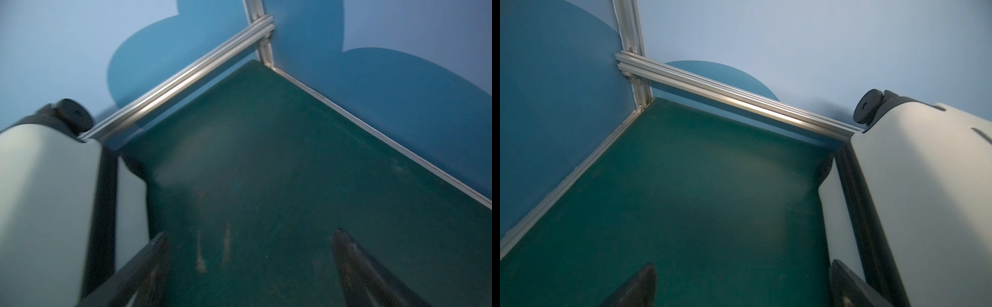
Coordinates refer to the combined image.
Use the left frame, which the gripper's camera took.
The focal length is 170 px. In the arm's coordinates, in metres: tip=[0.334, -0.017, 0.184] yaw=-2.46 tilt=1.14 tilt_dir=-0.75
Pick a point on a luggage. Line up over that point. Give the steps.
Luggage: pixel (45, 198)
Where the gripper would land: (283, 268)
Offset right in the image ≈ -0.228 m
Offset up in the image ≈ 0.055 m
Image right, in the arm's axes = (cos(yaw), sin(yaw)) = (cos(-2.46), sin(-2.46)) = (-0.777, -0.630)
Image up, in the arm's axes = (-sin(yaw), cos(yaw)) = (0.630, -0.777)
Move = offset right · image right + offset up · image up = -0.228 · (-0.777, -0.630) + 0.055 · (0.630, -0.777) = (0.212, 0.101) m
Target = tip + move = (0.334, -0.017) + (0.212, 0.101) = (0.546, 0.084) m
Length of the move = √(0.212² + 0.101²) = 0.235 m
Lined up already (within 0.02 m)? 0.235 ≥ 0.02, so no
